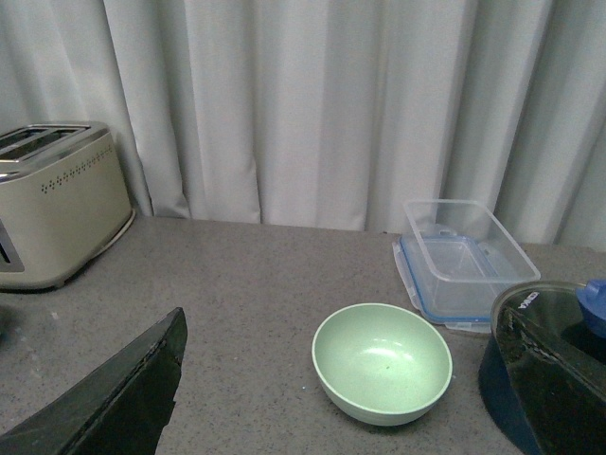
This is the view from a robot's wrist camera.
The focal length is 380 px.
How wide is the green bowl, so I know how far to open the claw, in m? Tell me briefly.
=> 0.135 m
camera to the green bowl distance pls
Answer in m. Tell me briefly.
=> Somewhere near 0.420 m.
